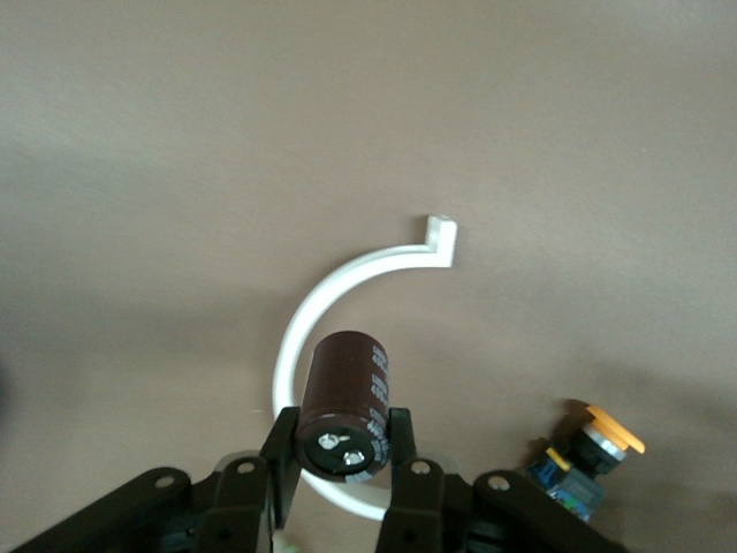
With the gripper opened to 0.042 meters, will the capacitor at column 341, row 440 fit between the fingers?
Yes.
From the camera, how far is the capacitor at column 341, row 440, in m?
0.137 meters.
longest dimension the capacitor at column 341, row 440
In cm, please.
5.4 centimeters.
